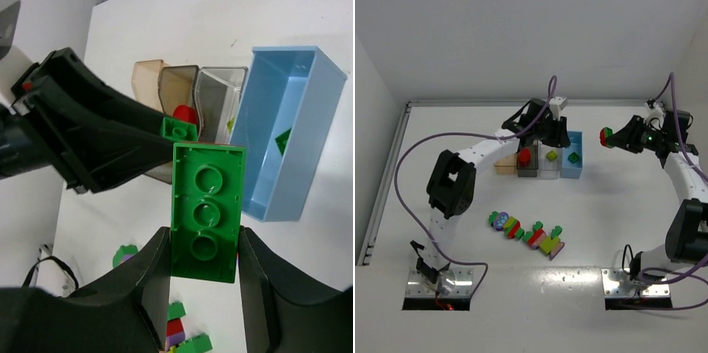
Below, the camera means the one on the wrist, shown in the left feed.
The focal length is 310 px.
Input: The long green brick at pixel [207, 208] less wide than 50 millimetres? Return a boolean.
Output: True
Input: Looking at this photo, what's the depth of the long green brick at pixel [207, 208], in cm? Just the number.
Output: 13.6
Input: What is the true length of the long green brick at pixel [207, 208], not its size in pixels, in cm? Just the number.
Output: 6.1
